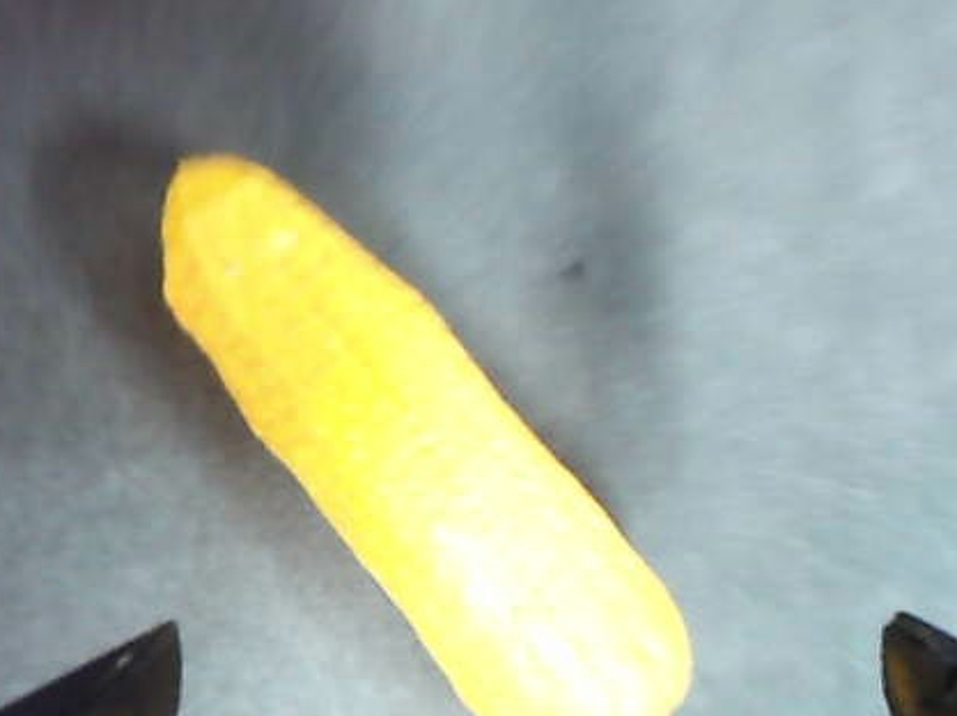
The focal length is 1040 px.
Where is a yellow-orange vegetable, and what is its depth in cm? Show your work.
Location: (542, 613)
Opposite edges: (336, 524), (497, 395)
Size in pixels = √((497 - 336)² + (524 - 395)²) = 206 px
Actual size ≈ 3.8 cm
Depth = focal length × actual size / size in pixels = 1040 × 3.8 / 206 = 19.2 cm
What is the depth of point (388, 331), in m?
0.19
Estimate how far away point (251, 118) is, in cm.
21.2
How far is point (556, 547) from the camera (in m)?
0.19
